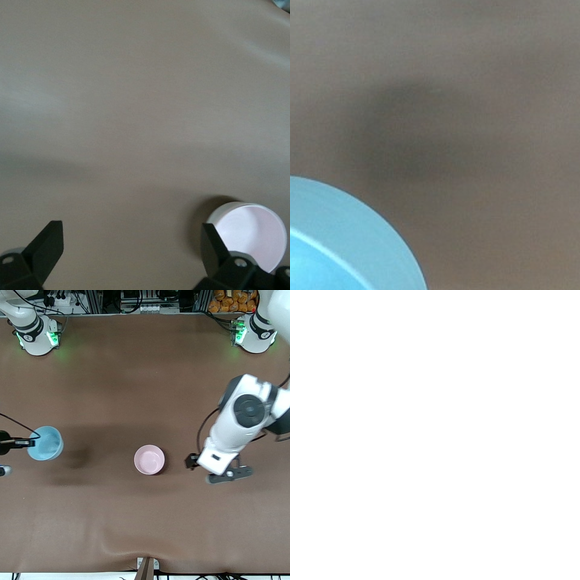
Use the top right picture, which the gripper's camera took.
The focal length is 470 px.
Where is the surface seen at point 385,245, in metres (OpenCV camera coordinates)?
(-0.015, 0.031, 0.144)

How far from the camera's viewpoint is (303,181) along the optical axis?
15.4 centimetres

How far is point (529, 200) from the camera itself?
0.355 meters

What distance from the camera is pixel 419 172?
380 millimetres

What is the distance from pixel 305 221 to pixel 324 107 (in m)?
0.273

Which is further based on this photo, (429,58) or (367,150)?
(367,150)

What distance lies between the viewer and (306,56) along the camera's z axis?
380 mm

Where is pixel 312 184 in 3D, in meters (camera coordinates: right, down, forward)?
(-0.039, 0.013, 0.153)

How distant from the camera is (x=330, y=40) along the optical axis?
0.367 metres

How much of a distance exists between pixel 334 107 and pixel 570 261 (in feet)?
0.736

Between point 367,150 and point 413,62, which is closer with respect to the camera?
point 413,62

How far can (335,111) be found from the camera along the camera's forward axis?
0.388 metres

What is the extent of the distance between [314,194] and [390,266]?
0.032 meters

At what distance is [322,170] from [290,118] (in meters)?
0.051

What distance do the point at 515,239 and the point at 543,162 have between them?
7.1 cm

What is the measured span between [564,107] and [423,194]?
5.30 inches

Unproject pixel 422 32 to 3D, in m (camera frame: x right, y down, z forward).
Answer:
(-0.009, -0.079, 0.339)

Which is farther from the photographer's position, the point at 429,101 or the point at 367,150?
the point at 367,150

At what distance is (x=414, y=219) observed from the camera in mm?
397

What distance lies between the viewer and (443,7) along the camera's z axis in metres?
0.328

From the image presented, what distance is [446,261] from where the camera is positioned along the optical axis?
401 mm
